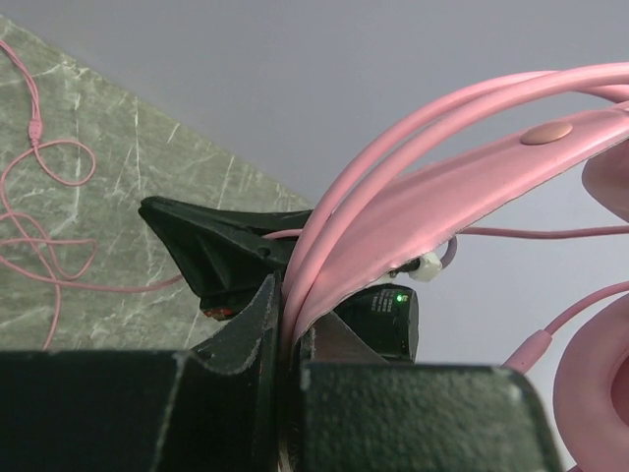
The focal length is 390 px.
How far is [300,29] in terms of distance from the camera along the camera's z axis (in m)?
0.586

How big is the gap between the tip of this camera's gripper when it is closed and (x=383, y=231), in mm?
63

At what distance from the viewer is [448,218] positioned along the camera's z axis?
0.285 feet

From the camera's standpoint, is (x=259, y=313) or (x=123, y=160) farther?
(x=123, y=160)

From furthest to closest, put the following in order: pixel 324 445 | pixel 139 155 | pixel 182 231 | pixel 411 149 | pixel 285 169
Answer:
pixel 285 169 → pixel 139 155 → pixel 182 231 → pixel 411 149 → pixel 324 445

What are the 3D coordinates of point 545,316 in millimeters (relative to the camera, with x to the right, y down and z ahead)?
(478, 159, 784)

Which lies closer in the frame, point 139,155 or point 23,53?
point 23,53

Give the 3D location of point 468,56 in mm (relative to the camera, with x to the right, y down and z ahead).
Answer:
(266, -312, 654)

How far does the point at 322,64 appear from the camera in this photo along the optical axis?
65.1cm

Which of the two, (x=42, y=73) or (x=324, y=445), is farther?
(x=42, y=73)

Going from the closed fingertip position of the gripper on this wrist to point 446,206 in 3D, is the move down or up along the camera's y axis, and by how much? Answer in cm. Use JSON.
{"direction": "up", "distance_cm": 2.5}

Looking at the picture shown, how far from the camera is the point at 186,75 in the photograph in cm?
65.4

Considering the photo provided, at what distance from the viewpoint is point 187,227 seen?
0.792 ft

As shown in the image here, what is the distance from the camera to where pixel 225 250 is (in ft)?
0.839

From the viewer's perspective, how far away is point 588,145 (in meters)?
0.086

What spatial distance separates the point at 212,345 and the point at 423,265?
0.209 metres

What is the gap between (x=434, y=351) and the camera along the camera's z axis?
89.6 cm

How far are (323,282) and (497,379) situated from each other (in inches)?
2.59

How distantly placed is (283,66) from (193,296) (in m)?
0.427

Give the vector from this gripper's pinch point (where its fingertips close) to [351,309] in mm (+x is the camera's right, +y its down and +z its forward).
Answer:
(37, 39, 162)

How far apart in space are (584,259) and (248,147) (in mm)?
735

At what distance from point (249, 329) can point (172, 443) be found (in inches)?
2.26

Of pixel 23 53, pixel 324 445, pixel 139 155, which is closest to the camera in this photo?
pixel 324 445

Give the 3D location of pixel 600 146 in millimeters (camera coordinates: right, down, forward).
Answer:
(65, -21, 86)

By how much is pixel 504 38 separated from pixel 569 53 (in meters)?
0.138

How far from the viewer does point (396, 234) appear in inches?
3.61

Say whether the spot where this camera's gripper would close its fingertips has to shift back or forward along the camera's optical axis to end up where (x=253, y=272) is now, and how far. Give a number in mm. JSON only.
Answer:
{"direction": "forward", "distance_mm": 114}
